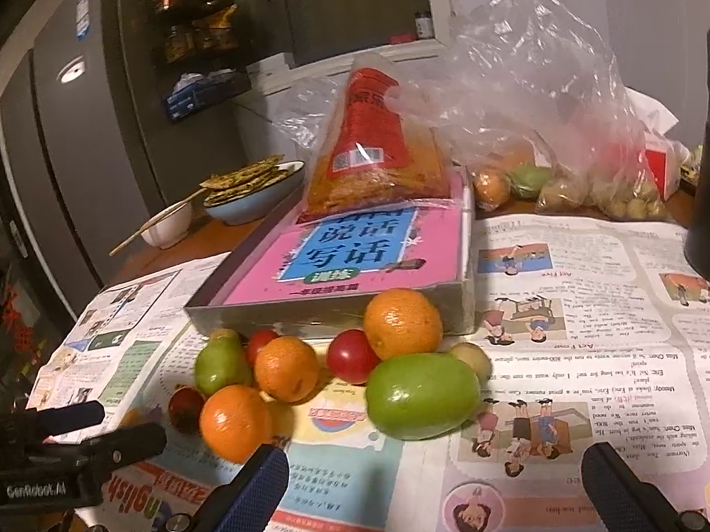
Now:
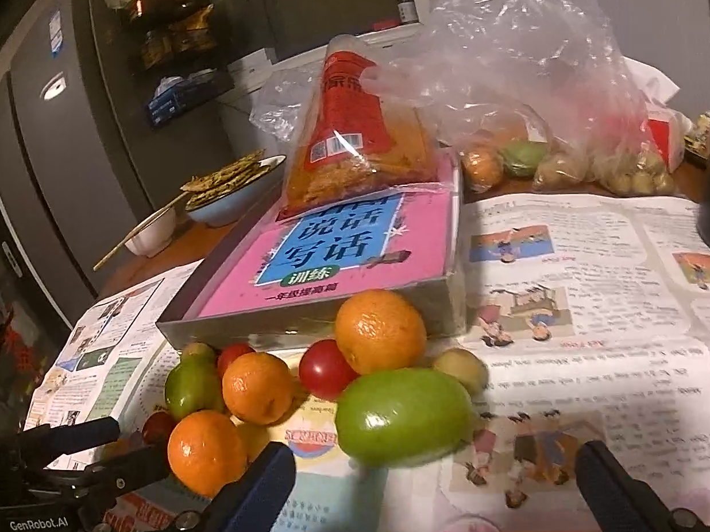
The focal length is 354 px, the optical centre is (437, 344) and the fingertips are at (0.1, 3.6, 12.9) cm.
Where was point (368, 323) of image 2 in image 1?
[396, 315]
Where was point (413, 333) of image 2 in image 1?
[434, 327]
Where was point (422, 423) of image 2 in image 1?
[440, 403]
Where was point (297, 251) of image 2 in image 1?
[319, 253]
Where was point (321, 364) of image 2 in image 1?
[348, 350]
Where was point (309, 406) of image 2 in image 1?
[332, 388]
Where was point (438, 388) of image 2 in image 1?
[455, 374]
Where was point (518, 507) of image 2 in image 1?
[516, 476]
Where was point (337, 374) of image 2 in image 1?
[363, 359]
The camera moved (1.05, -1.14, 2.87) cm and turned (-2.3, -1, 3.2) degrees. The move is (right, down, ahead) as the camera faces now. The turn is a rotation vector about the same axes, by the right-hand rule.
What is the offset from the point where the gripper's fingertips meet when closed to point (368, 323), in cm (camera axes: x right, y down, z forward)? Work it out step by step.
Match in image 1: (396, 315)
Lens distortion: small
Without the rotation = (396, 315) rotated by (2.3, 1, -3.2) degrees = (400, 303)
Parallax in x = 400 − 368 = 32 px
Pixels from centre = 400 − 437 = -37 px
Depth = (focal length × move right − pixels from centre × move ahead) / parallax = (354 × 1.05 − (-37) × 2.87) / 32 = (371.7 − (-106.19)) / 32 = 477.89 / 32 = 14.9 cm
Right of the camera = (x − centre x) × depth / focal length = (368 − 437) × 14.9 / 354 = -2.9 cm
Down from the camera = (y − centre y) × depth / focal length = (323 − 344) × 14.9 / 354 = -0.9 cm
From the fingertips = (right, down, depth) − fingertips = (-2.9, -0.9, 14.9) − (0.1, 3.6, 12.9) = (-3.0, -4.5, 2.0) cm
Between the fingers? no
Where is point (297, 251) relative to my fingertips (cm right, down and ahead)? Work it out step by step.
Match in image 1: (319, 253)
Lens distortion: too large to triangulate
Estimated depth ≈ 28.6 cm
Right of the camera ≈ -12.2 cm
Down from the camera ≈ -8.2 cm
From the fingertips = (right, down, depth) − fingertips = (-12.2, -8.2, 28.6) − (0.1, 3.6, 12.9) = (-12.3, -11.8, 15.7) cm
Between the fingers? no
